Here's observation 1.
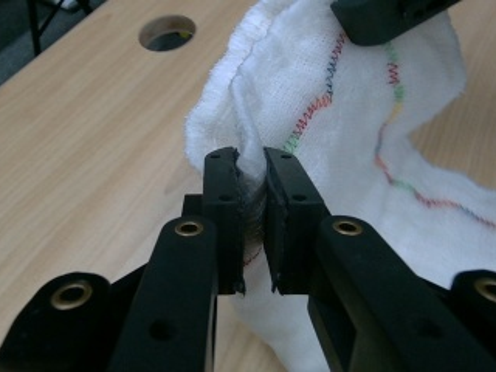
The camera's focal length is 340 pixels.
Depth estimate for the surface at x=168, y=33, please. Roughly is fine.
298 millimeters.
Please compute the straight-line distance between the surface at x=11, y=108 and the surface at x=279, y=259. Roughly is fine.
262 millimeters.
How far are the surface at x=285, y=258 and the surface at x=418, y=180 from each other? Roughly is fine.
144 millimeters.
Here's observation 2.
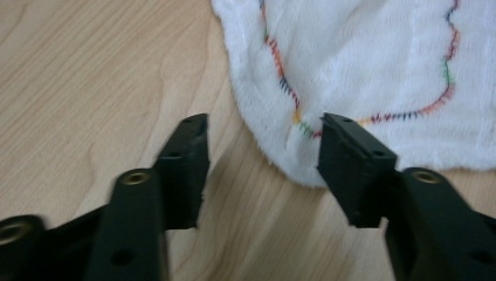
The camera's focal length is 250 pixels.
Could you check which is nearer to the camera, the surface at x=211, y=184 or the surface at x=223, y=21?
The surface at x=211, y=184.
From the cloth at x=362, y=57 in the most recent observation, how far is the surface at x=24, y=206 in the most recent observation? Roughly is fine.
165 millimeters.
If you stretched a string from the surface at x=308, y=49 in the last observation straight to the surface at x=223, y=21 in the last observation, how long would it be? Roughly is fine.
53 millimeters.
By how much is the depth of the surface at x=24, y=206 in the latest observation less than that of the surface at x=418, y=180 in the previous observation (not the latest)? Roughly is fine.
85 millimeters.
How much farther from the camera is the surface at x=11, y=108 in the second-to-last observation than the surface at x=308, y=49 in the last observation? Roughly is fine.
125 millimeters.
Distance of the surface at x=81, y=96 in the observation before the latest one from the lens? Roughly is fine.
249 millimeters.
